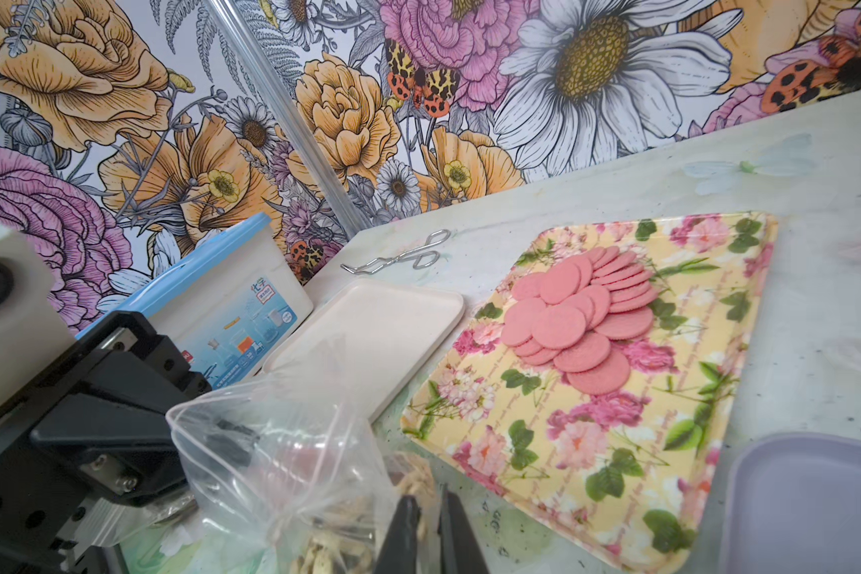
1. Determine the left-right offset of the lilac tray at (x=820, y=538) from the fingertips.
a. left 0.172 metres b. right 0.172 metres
b.
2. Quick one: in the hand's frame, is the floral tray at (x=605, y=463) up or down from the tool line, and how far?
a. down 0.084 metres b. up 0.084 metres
a.
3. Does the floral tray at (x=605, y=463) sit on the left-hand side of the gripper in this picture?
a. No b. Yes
a.
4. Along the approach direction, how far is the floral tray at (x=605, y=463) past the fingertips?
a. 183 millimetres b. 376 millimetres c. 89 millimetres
c.
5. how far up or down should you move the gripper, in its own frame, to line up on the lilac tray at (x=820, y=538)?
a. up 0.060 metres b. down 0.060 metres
b.
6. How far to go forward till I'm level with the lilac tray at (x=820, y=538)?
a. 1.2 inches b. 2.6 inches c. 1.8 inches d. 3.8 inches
a.
